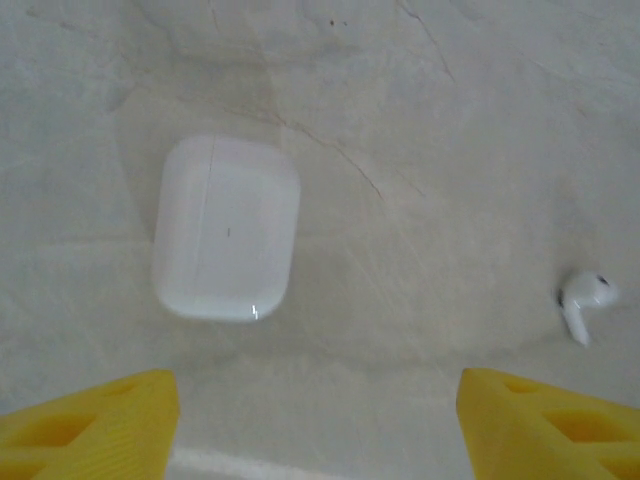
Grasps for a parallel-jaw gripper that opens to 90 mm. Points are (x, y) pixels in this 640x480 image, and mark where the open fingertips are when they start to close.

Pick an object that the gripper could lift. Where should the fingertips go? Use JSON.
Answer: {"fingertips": [[529, 275], [630, 313]]}

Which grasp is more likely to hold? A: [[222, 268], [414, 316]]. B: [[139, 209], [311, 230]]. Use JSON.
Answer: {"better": "B", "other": "finger_hits_object"}

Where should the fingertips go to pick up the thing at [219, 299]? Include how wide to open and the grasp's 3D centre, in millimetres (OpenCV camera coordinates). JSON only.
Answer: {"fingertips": [[124, 213], [321, 242]], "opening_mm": 68, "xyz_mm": [-30, -4, 136]}

